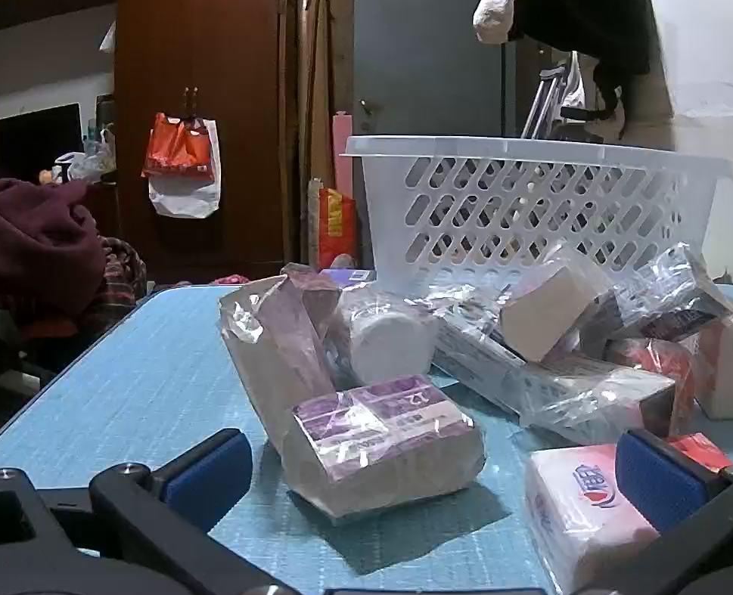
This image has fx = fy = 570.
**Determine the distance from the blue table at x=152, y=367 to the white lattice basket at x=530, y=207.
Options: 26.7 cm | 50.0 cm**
26.7 cm

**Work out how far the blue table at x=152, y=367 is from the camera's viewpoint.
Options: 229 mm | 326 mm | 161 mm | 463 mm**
326 mm

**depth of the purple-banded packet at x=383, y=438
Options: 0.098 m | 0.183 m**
0.183 m

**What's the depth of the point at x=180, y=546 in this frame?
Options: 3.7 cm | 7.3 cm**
7.3 cm

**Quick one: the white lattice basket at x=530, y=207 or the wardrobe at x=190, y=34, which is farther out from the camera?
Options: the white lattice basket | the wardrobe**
the wardrobe

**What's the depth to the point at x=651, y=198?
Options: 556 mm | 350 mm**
350 mm

